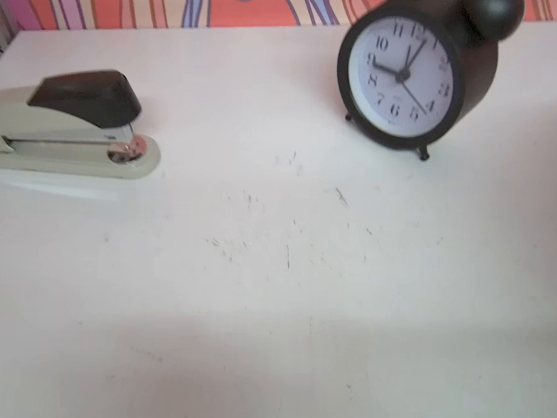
Need the closer of pixel (422, 394) and pixel (12, 150) to the camera.
A) pixel (422, 394)
B) pixel (12, 150)
A) pixel (422, 394)
Need the closer of pixel (454, 106) and pixel (197, 406) to the camera.
A) pixel (454, 106)
B) pixel (197, 406)
B) pixel (197, 406)
Say how far pixel (12, 150) is from pixel (422, 394).
A) 119.9 centimetres
B) 28.8 centimetres
C) 58.8 centimetres
B) 28.8 centimetres
What is the depth value of pixel (151, 201)?
A) 3.1 centimetres
B) 12.8 centimetres
C) 6.3 centimetres
D) 26.2 centimetres
D) 26.2 centimetres
What's the as-the-crow-flies distance from pixel (207, 167) to pixel (229, 147)?
A) 2.3 centimetres
B) 1.1 centimetres
A) 2.3 centimetres
Does pixel (229, 147) fall at a range of less than 70 centimetres from the camera?
A) Yes
B) No
A) Yes
